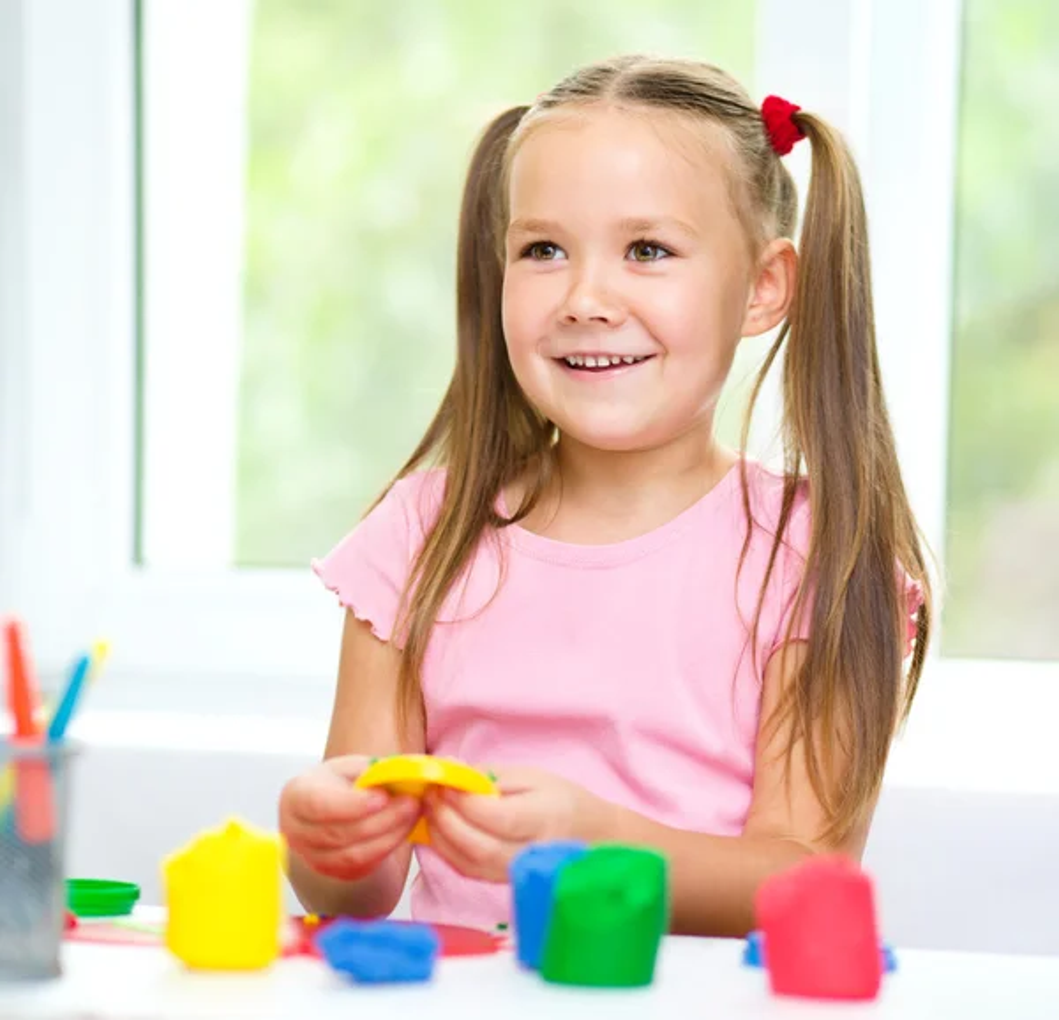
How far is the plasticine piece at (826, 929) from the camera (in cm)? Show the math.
Edge pixels: (818, 857), (818, 1000)
Real size ≈ 4.2 cm
Apparent size = 1000 − 857 = 143 px
Focal length ≈ 3530 px
Distance from the camera = focal length × real size ÷ apparent size = 3530 × 4.2 ÷ 143 = 103.7 cm
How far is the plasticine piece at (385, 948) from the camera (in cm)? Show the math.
Edge pixels: (317, 945), (438, 945)
Real size ≈ 3.6 cm
Apparent size = 438 − 317 = 121 px
Distance from the camera = focal length × real size ÷ apparent size = 3530 × 3.6 ÷ 121 = 105.0 cm
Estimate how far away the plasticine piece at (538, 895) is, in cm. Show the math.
Edge pixels: (575, 842), (526, 969)
Real size ≈ 4.1 cm
Apparent size = √((575 − 526)² + (969 − 842)²) = 136 px
Distance from the camera = focal length × real size ÷ apparent size = 3530 × 4.1 ÷ 136 = 106.4 cm
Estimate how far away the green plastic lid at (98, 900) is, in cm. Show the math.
Edge pixels: (65, 897), (139, 897)
Real size ≈ 2.4 cm
Apparent size = 139 − 65 = 74 px
Distance from the camera = focal length × real size ÷ apparent size = 3530 × 2.4 ÷ 74 = 114.5 cm
